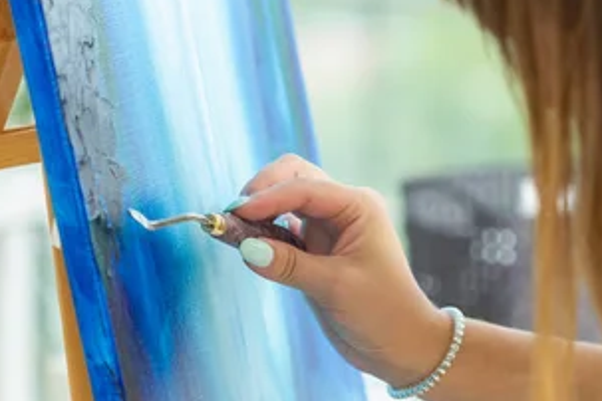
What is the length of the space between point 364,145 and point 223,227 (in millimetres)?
2333

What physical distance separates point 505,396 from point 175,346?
11.0 inches

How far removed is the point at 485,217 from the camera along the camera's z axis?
6.31 feet

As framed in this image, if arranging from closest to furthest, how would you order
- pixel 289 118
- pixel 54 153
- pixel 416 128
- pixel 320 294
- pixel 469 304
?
pixel 54 153 < pixel 320 294 < pixel 289 118 < pixel 469 304 < pixel 416 128

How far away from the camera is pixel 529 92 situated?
86 cm

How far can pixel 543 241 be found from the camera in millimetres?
872

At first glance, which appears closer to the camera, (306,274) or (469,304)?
(306,274)

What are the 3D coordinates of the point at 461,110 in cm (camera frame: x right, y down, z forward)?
(32, -18, 309)

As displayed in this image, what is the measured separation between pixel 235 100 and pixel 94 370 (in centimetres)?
31

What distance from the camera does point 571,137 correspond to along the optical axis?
866mm

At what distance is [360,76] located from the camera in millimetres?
3186

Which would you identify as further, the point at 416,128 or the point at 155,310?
the point at 416,128

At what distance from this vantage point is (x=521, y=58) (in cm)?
87

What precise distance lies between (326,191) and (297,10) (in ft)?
7.63

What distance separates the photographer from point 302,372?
3.57 feet

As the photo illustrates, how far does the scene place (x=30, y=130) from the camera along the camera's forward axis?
890 millimetres

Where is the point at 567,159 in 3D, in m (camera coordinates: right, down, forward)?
(0.15, -0.02, 0.86)

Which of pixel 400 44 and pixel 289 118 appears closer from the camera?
pixel 289 118

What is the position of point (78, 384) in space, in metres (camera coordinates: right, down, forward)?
(-0.12, 0.10, 0.84)

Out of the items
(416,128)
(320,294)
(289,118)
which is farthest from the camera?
(416,128)

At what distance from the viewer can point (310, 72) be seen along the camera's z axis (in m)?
3.22

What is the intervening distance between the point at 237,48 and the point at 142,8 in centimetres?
16

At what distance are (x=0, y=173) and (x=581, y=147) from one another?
4.36 feet
